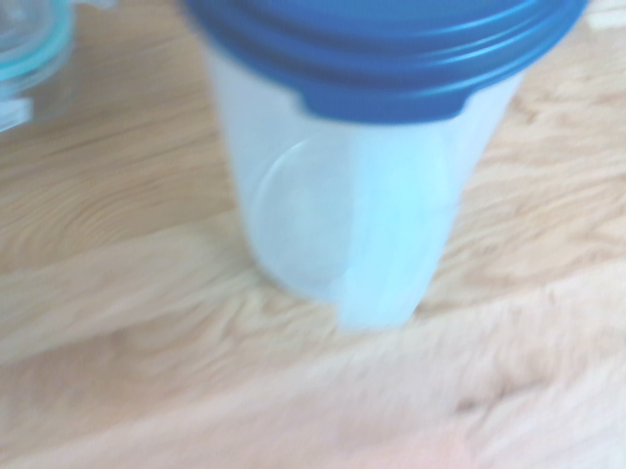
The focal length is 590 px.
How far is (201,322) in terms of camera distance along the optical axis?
0.331m

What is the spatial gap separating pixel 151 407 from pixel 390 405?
0.412ft

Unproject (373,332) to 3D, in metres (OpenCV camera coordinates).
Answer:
(0.033, 0.058, 0.332)

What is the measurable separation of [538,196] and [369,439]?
0.597 ft

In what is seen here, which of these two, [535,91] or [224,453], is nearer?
[224,453]

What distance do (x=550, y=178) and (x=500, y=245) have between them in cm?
6.0

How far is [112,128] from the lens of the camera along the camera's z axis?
15.04 inches

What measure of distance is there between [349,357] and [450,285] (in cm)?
7.3

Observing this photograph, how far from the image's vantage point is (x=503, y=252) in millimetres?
356

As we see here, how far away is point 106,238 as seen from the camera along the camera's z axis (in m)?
0.350

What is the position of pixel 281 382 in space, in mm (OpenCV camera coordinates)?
(-18, 83, 319)

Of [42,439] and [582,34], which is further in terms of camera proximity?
[582,34]

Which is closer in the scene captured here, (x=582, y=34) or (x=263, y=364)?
(x=263, y=364)

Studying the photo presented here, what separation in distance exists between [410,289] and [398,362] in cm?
4.1

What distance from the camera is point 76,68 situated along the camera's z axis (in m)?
0.400

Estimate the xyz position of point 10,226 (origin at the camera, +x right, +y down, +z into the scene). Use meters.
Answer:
(-0.178, -0.002, 0.351)

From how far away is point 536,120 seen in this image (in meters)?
0.396

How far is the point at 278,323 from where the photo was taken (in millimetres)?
332

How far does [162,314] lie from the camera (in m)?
0.332

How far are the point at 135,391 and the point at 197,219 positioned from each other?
0.104 meters

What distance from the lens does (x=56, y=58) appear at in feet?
1.094
